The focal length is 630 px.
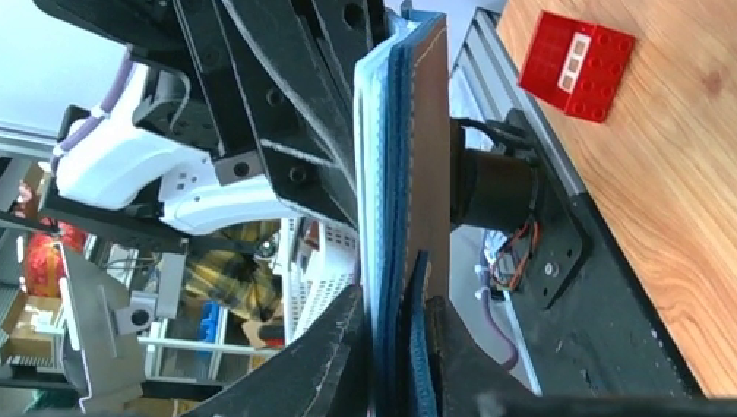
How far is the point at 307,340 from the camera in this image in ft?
0.352

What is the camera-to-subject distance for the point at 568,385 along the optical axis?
421 millimetres

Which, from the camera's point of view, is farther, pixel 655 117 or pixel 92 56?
pixel 92 56

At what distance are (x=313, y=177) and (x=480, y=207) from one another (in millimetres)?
278

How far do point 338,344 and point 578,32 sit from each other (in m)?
0.400

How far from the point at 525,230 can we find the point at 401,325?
16.15 inches

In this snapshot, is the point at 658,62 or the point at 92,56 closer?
the point at 658,62

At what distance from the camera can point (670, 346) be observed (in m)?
0.341

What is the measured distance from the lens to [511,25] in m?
0.639

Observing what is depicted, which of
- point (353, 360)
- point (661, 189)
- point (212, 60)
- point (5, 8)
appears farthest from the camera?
point (5, 8)

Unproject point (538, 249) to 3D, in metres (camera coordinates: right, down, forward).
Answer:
(0.136, 0.033, 0.488)

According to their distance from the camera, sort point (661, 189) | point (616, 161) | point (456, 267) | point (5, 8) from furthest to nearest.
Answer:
point (5, 8) → point (456, 267) → point (616, 161) → point (661, 189)

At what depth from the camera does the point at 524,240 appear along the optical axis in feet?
1.666

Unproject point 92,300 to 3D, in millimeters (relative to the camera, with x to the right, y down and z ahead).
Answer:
(-343, 116, 812)

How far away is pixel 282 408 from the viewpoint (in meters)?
0.079

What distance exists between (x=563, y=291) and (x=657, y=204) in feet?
0.351

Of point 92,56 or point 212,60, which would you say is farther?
point 92,56

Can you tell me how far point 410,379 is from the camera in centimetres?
10.8

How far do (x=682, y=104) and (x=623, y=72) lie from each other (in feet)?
0.240

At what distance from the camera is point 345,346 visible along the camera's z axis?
104mm

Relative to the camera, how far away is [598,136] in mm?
445

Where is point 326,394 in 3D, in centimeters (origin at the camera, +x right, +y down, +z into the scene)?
(-0.5, 2.5, 8.4)

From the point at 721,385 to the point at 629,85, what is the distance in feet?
0.693
